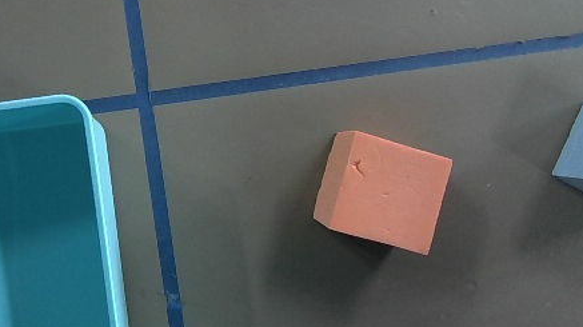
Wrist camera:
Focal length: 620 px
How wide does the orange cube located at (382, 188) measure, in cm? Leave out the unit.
7.3
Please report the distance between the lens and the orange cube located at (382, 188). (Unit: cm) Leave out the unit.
36.8
